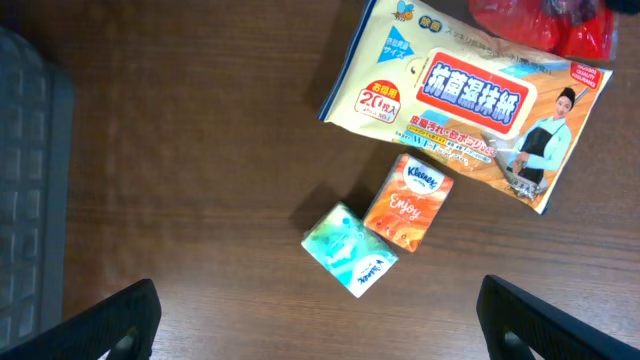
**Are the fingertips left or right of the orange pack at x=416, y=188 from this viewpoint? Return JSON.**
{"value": "left"}

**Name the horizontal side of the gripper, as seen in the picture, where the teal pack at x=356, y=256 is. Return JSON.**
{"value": "right"}

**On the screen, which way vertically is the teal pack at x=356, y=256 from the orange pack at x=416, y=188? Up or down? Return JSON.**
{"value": "down"}

